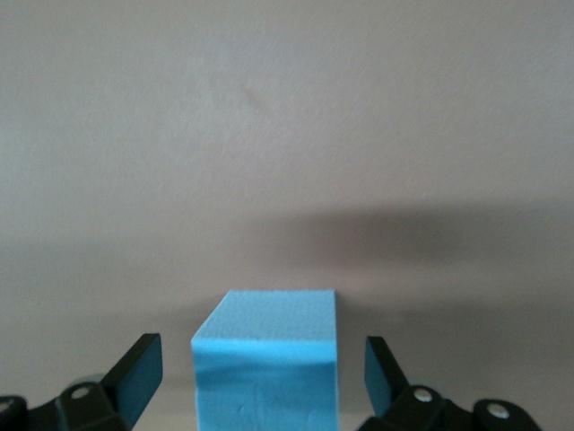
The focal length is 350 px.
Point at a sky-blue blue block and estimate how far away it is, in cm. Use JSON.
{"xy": [264, 349], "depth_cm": 13.2}
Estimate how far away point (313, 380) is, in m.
0.132
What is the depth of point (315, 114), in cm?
18.0
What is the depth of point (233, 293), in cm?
19.2
